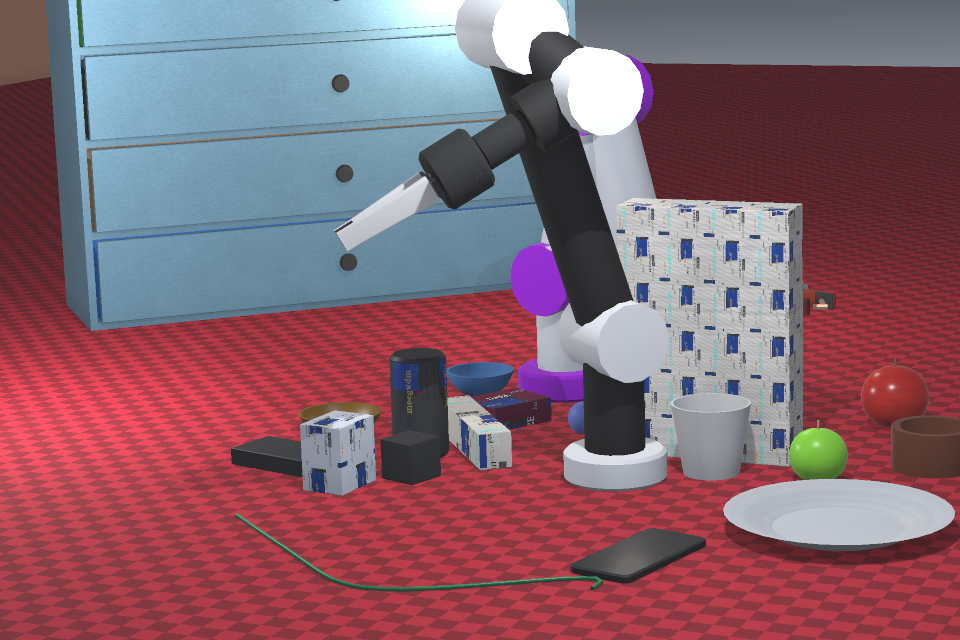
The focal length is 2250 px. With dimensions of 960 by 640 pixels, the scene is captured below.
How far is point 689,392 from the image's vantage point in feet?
8.446

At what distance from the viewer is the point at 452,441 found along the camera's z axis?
8.818 ft

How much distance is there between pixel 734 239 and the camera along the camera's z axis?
2516 millimetres

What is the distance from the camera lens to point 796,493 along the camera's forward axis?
7.846 ft

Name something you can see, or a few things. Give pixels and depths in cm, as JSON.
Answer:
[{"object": "box", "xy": [338, 452], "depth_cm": 247.7}]

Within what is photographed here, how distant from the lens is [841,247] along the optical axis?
12.789 ft

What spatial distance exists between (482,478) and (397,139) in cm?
107.2

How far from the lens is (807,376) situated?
2.970 meters

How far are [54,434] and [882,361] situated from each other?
1.102 metres

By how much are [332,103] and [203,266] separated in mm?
318

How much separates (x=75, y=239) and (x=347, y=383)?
66.4 centimetres

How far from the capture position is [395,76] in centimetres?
347.8

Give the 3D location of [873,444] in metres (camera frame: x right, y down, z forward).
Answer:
(0.459, 0.145, 2.627)

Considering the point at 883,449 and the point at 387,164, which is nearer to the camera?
the point at 883,449

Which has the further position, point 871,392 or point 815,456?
point 871,392

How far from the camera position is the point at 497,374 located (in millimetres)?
2958

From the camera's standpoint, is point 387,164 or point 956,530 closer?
point 956,530

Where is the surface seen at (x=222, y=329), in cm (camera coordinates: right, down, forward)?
(-38.7, 1.4, 338.4)
